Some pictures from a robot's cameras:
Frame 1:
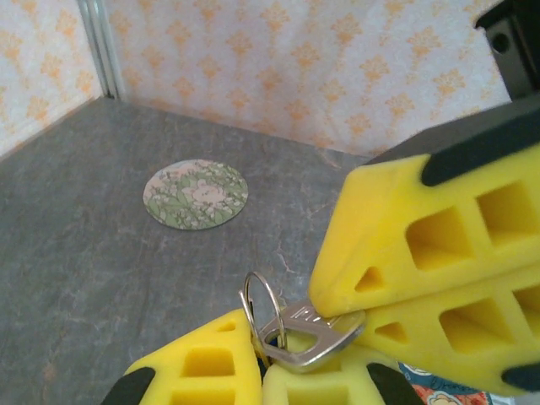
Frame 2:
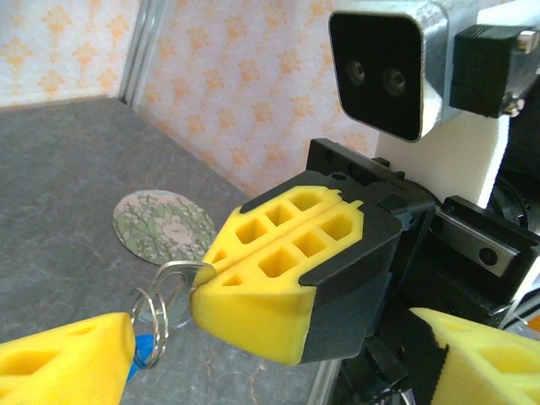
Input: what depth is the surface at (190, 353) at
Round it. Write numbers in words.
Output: forty-three centimetres
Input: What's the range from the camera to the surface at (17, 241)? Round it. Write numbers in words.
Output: forty-three centimetres
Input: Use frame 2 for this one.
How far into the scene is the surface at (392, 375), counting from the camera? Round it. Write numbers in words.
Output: forty-three centimetres
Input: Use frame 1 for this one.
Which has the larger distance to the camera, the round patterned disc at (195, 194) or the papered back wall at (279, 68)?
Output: the papered back wall
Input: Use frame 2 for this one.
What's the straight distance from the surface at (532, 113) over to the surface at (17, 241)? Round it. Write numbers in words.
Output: fifty-four centimetres
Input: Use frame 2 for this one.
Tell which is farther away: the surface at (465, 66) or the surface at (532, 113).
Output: the surface at (532, 113)
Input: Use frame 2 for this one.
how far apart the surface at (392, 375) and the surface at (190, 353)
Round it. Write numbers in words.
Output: twenty-six centimetres
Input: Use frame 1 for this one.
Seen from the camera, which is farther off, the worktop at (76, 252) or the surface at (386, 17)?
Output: the surface at (386, 17)
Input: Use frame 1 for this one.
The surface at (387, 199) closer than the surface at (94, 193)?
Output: yep
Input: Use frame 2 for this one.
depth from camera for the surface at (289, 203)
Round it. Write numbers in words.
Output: thirteen centimetres
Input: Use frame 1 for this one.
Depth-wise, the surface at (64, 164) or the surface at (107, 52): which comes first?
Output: the surface at (64, 164)
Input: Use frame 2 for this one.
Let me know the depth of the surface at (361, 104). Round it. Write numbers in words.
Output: thirteen centimetres
